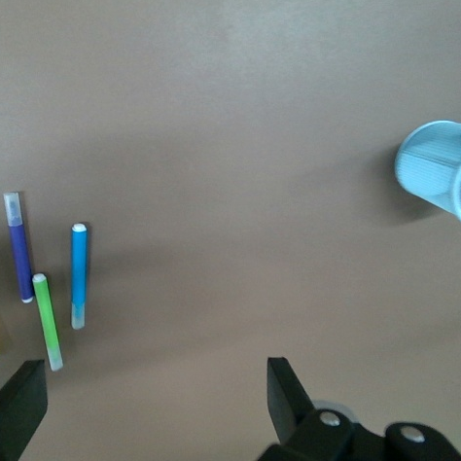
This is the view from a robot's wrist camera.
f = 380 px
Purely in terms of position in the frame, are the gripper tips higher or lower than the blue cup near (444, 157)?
Lower.

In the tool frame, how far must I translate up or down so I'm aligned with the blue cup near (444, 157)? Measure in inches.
4.1 inches up.

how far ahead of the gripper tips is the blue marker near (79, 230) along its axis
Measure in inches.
10.1 inches.

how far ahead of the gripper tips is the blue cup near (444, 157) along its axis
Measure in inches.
7.1 inches.

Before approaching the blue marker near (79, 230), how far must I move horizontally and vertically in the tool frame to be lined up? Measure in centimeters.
10.0 centimeters left, then 2.9 centimeters up.

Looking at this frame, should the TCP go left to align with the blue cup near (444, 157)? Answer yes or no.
No.

